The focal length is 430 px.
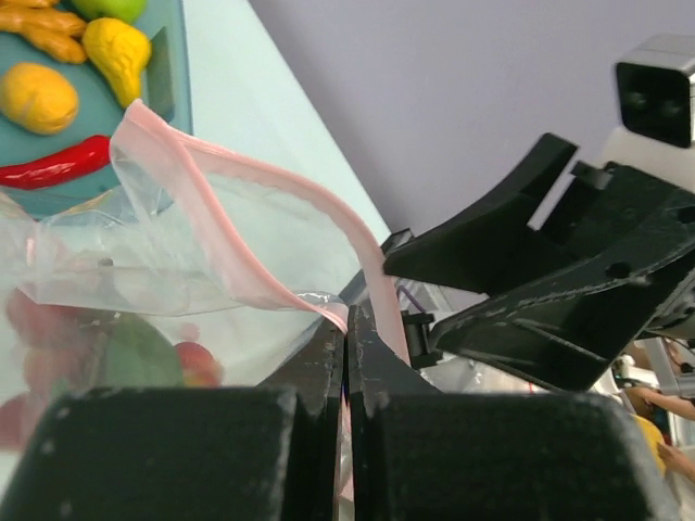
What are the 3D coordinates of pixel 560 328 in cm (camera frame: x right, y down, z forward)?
(9.7, 3.2, 19.2)

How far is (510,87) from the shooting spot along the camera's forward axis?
2.091ft

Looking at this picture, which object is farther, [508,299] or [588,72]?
[588,72]

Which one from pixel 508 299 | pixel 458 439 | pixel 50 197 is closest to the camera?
pixel 458 439

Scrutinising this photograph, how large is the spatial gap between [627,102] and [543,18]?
45.4 cm

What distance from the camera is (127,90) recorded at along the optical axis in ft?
1.54

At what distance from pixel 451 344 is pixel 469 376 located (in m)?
0.61

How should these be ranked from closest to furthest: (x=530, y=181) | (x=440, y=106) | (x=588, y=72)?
(x=530, y=181), (x=588, y=72), (x=440, y=106)

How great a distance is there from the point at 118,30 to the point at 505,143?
54.9 centimetres

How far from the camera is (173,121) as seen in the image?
0.45 metres

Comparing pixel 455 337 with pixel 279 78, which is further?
pixel 279 78

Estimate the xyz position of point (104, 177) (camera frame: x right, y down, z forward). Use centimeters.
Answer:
(-25.0, -8.2, 44.5)

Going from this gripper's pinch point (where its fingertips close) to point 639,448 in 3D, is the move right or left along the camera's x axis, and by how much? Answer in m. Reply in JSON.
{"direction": "right", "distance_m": 0.026}

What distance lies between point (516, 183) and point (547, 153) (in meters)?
0.02

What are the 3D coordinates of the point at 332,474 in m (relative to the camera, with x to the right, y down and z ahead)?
(-0.002, 0.033, 0.064)

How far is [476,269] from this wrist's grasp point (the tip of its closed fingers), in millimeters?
123

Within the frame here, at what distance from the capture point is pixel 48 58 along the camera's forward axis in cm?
44.2

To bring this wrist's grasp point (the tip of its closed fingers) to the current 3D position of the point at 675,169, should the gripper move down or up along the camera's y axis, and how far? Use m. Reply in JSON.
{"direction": "up", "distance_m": 0.059}

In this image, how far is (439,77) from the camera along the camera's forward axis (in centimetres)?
67.5

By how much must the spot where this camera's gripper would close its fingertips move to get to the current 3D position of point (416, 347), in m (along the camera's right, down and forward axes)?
(0.087, 0.092, 0.369)

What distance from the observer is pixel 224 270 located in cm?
11.6

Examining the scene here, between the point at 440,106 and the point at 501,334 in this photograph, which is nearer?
the point at 501,334

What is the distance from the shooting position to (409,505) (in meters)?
0.03

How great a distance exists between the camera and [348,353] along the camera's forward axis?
10.5cm

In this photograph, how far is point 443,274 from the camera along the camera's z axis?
0.24m

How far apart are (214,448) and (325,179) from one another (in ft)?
2.29

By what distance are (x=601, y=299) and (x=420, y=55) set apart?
0.58 m
